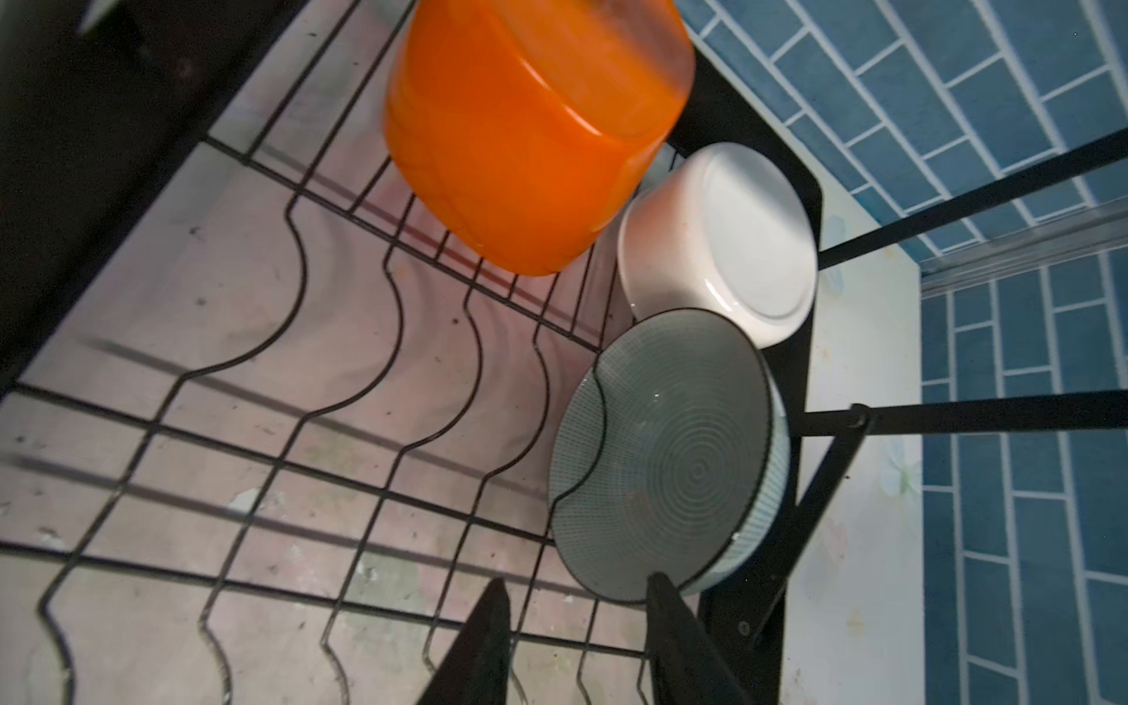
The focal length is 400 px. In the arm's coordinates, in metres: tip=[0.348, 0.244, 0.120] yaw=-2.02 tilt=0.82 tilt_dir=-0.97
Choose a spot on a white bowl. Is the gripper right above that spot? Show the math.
White bowl: pixel (714, 233)
Spot straight below the gripper: (471, 529)
Gap right in the image ≈ 0.091 m
Gap up in the image ≈ 0.128 m
Image right, in the arm's axes = (cos(yaw), sin(yaw)) = (cos(-2.02), sin(-2.02)) = (-0.434, -0.901)
Image up, in the arm's axes = (-sin(yaw), cos(yaw)) = (0.901, -0.434)
Move = gap right * image right + gap up * image up = 0.091 * (-0.434, -0.901) + 0.128 * (0.901, -0.434) = (0.076, -0.138) m
Goal = tip + move = (0.348, 0.244) + (0.076, -0.138) = (0.424, 0.106) m
Length of the move = sqrt(0.076^2 + (-0.138)^2) = 0.158 m
Lined up (within 0.02 m)? 0.158 >= 0.02, so no
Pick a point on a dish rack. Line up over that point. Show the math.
Dish rack: pixel (154, 453)
Spot straight below the gripper: (471, 529)
Gap right in the image ≈ -0.113 m
Gap up in the image ≈ 0.030 m
Image right, in the arm's axes = (cos(yaw), sin(yaw)) = (cos(-2.02), sin(-2.02)) = (-0.434, -0.901)
Image up, in the arm's axes = (-sin(yaw), cos(yaw)) = (0.901, -0.434)
Move = gap right * image right + gap up * image up = -0.113 * (-0.434, -0.901) + 0.030 * (0.901, -0.434) = (0.076, 0.089) m
Goal = tip + move = (0.348, 0.244) + (0.076, 0.089) = (0.424, 0.333) m
Length of the move = sqrt(0.076^2 + 0.089^2) = 0.117 m
Already lined up (within 0.02 m)? 0.117 >= 0.02, so no
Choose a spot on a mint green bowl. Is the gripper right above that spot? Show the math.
Mint green bowl: pixel (671, 507)
Spot straight below the gripper: (471, 529)
Gap right in the image ≈ 0.070 m
Gap up in the image ≈ 0.011 m
Image right, in the arm's axes = (cos(yaw), sin(yaw)) = (cos(-2.02), sin(-2.02)) = (-0.434, -0.901)
Image up, in the arm's axes = (-sin(yaw), cos(yaw)) = (0.901, -0.434)
Move = gap right * image right + gap up * image up = 0.070 * (-0.434, -0.901) + 0.011 * (0.901, -0.434) = (-0.020, -0.068) m
Goal = tip + move = (0.348, 0.244) + (-0.020, -0.068) = (0.328, 0.176) m
Length of the move = sqrt((-0.020)^2 + (-0.068)^2) = 0.071 m
Lined up (within 0.02 m)? 0.071 >= 0.02, so no
